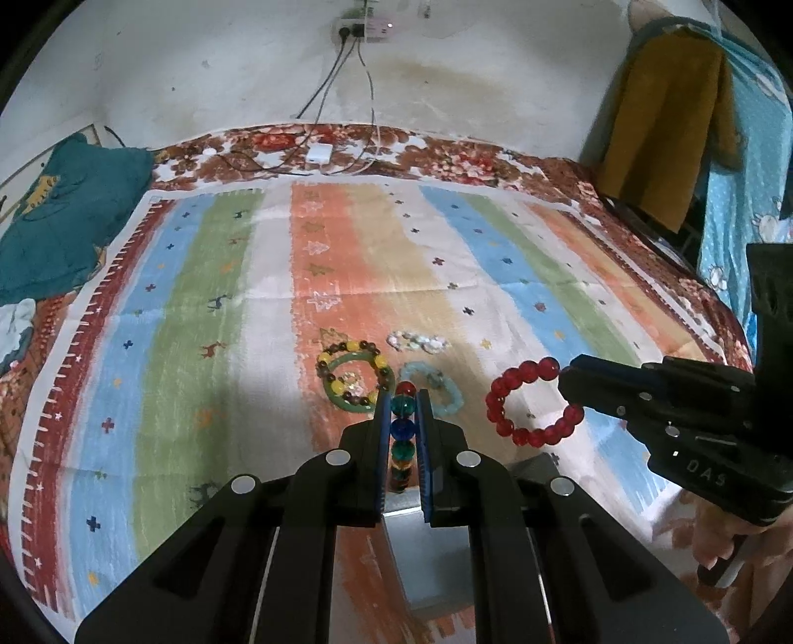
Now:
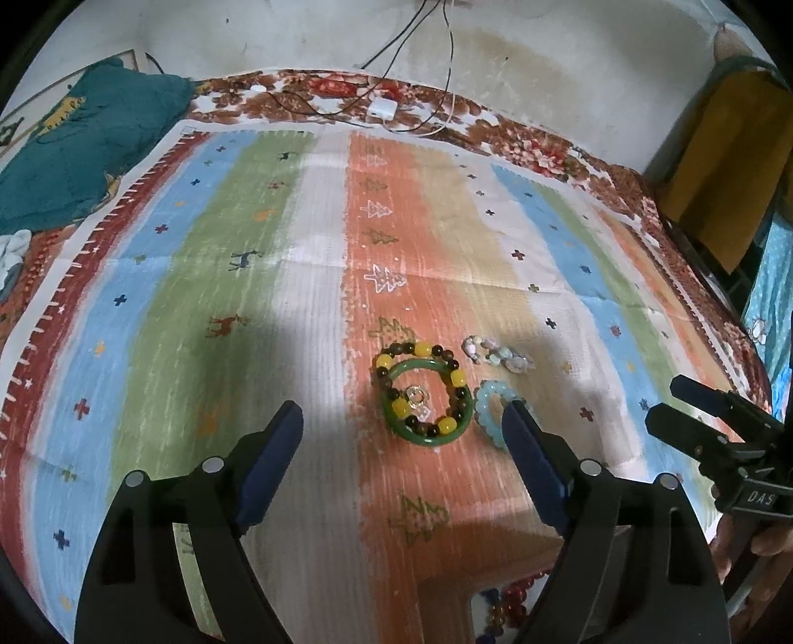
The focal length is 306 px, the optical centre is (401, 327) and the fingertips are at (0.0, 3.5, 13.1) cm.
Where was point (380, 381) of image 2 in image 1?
[321, 371]
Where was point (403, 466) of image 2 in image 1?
[343, 427]
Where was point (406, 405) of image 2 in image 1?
[341, 385]
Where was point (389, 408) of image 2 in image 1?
[330, 389]
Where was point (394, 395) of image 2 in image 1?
[331, 379]
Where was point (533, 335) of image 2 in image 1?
[451, 323]
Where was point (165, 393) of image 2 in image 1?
[172, 403]
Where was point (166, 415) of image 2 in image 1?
[174, 418]
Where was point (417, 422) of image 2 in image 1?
[350, 396]
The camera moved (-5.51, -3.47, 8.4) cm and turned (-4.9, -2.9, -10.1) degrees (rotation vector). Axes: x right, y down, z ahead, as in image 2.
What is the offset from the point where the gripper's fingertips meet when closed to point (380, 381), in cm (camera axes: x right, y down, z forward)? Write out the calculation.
In image 1: (321, 371)
Lens distortion: small
With the camera's turn undone = (321, 371) rotated by (4.9, 2.9, 10.1) degrees = (334, 331)
Shift in y = 331 - 381 = -50 px
Pixels from centre = 331 - 327 = 4 px
Depth = (focal length × move down - pixels from centre × move ahead) / shift = (306 × (-3.47) - 4 × 8.4) / (-50) = (-1061.82 - 33.6) / (-50) = -1095.42 / (-50) = 21.9 cm
Right of the camera = (x - centre x) × depth / focal length = (380 - 401) × 21.9 / 306 = -1.5 cm
Down from the camera = (y - centre y) × depth / focal length = (381 - 327) × 21.9 / 306 = 3.9 cm
Offset = (right, down, depth) - fingertips = (-1.5, 3.9, 21.9) - (0.0, 3.5, 13.1) = (-1.5, 0.4, 8.8) cm
Between the fingers? no
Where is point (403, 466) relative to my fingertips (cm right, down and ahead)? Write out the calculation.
In image 1: (343, 427)
Lens distortion: small
With the camera's turn undone = (343, 427) rotated by (4.9, 2.9, 10.1) degrees = (346, 388)
Shift in y = 388 - 466 = -78 px
Pixels from centre = 388 - 327 = 61 px
Depth = (focal length × move down - pixels from centre × move ahead) / shift = (306 × (-3.47) - 61 × 8.4) / (-78) = (-1061.82 - 512.4) / (-78) = -1574.22 / (-78) = 20.2 cm
Right of the camera ≈ 0.1 cm
Down from the camera ≈ 9.9 cm
Offset = (right, down, depth) - fingertips = (0.1, 9.9, 20.2) - (0.0, 3.5, 13.1) = (0.1, 6.4, 7.1) cm
Between the fingers? no
